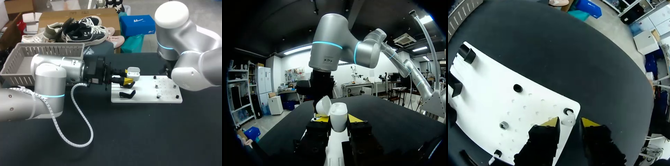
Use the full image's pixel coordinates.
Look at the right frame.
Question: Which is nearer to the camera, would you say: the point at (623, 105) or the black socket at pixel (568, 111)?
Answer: It's the black socket at pixel (568, 111).

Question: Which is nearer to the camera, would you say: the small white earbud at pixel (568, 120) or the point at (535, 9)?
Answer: It's the small white earbud at pixel (568, 120).

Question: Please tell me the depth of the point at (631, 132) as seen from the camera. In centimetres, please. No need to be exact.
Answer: That's 17 cm.

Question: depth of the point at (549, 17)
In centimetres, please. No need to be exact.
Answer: 17 cm from the camera.

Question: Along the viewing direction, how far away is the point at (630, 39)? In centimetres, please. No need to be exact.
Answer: About 157 cm.

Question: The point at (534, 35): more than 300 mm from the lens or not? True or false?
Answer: False.

